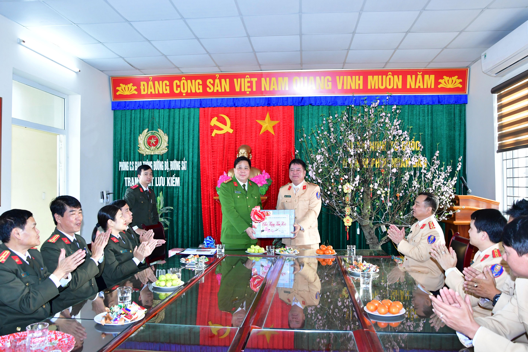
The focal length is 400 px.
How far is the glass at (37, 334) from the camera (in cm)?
149.0
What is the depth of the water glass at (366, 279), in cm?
247.7
